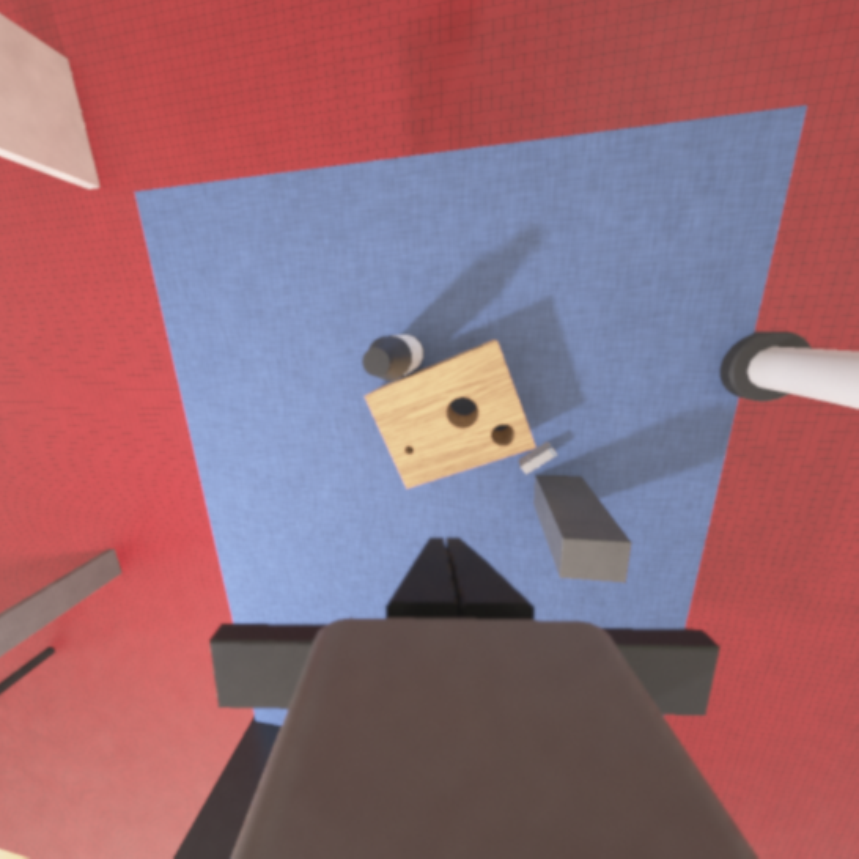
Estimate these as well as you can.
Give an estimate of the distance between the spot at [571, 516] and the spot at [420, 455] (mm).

209 mm

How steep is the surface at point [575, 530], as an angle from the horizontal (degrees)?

89 deg

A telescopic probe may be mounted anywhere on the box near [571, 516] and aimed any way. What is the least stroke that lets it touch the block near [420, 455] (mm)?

72 mm

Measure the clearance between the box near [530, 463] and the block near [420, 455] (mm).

29 mm

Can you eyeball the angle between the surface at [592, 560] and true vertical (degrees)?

90 deg

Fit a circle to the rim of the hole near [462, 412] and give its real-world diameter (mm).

45 mm

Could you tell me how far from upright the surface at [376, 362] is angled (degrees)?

90 deg

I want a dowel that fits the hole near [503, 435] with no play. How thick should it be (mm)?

32 mm

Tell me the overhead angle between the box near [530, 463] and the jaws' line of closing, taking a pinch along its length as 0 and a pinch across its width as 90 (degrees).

40 deg

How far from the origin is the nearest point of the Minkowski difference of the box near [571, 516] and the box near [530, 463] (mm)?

21 mm

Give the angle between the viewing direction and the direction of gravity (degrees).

19 deg

